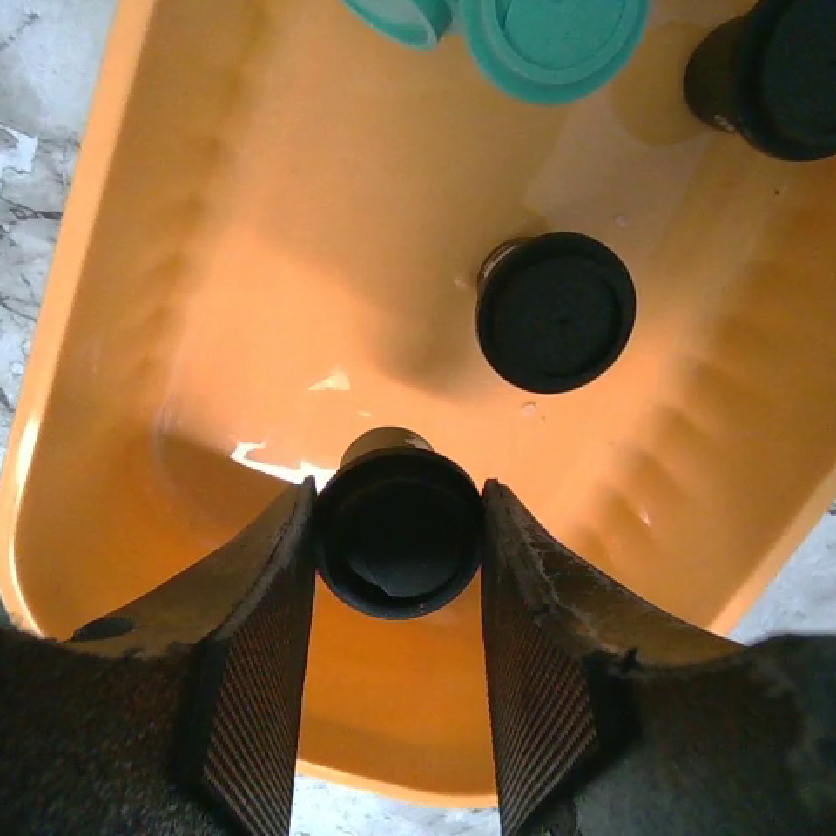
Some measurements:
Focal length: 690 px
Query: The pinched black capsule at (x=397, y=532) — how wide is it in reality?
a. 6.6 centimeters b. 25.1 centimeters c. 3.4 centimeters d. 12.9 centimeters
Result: c.
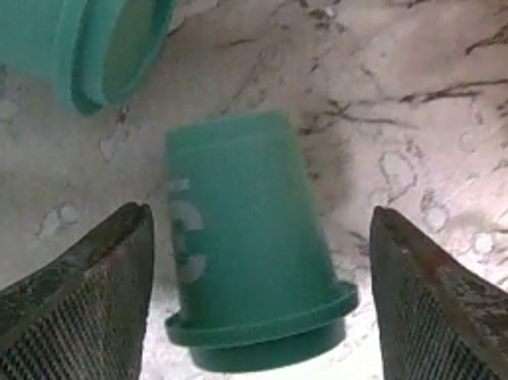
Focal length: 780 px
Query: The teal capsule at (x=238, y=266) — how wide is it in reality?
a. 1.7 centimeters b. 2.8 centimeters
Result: b.
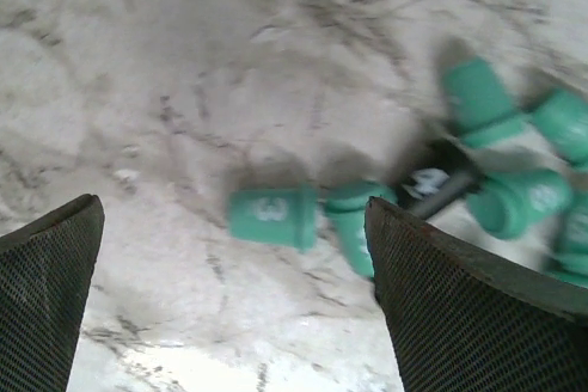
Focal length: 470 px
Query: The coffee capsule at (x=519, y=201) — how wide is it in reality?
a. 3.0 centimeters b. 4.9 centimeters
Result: a.
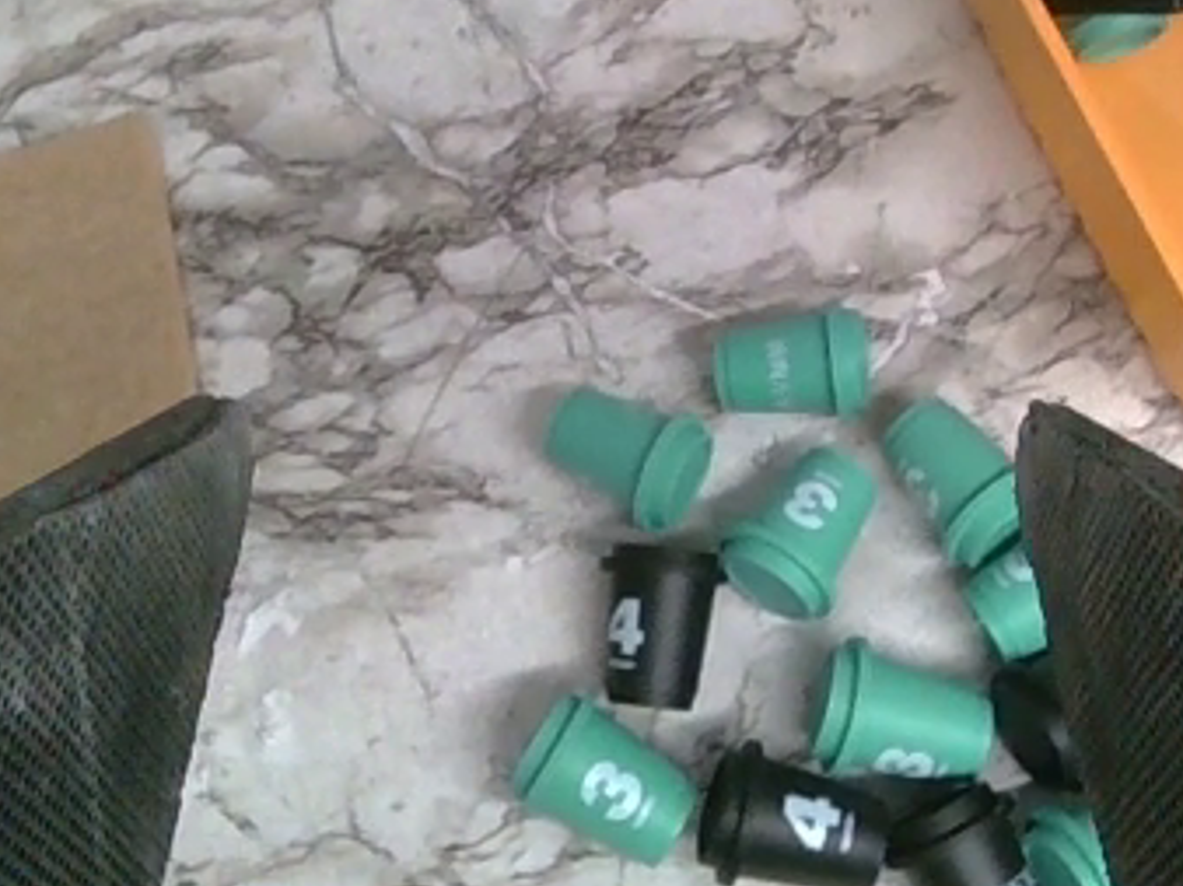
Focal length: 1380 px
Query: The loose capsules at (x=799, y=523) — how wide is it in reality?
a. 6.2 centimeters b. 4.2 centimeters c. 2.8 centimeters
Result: c.
